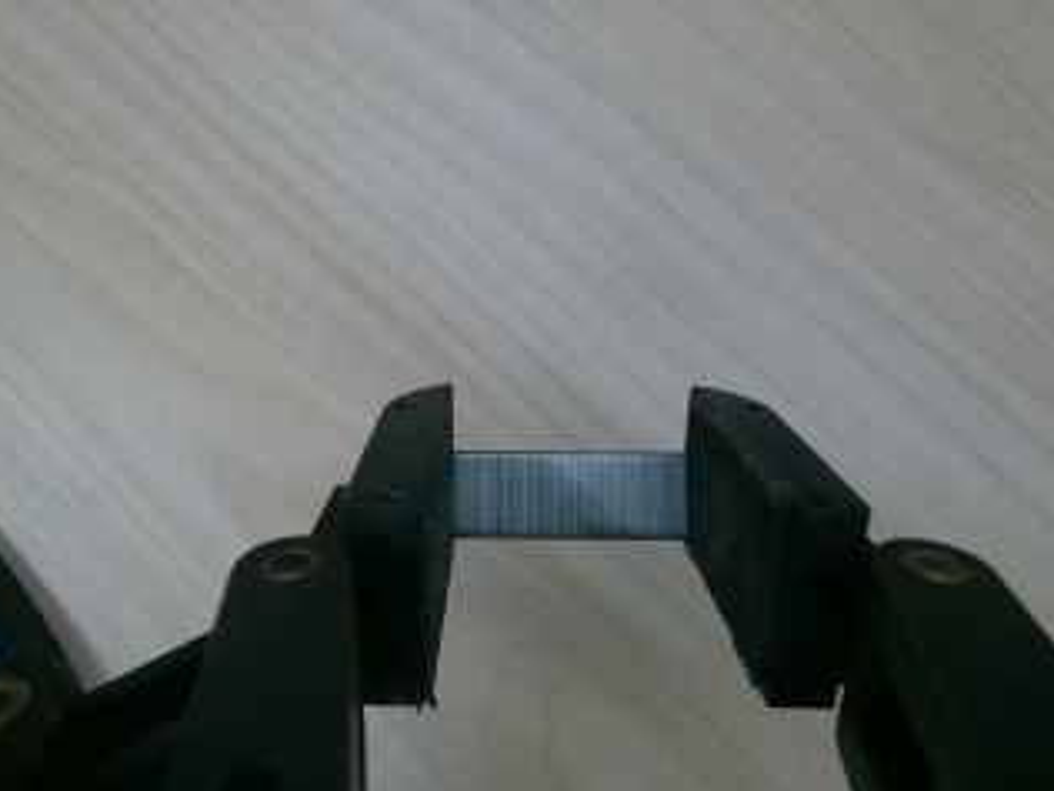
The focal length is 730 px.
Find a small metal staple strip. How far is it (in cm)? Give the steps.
Position in the image: (528, 495)
Edge pixels: (570, 455), (570, 539)
Apparent size = 539 - 455 = 84 px
Physical size ≈ 1.1 cm
Depth = focal length * physical size / apparent size = 730 * 1.1 / 84 = 9.6 cm
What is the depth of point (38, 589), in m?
0.16
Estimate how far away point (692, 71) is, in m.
0.17
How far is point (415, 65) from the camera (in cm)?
17.4
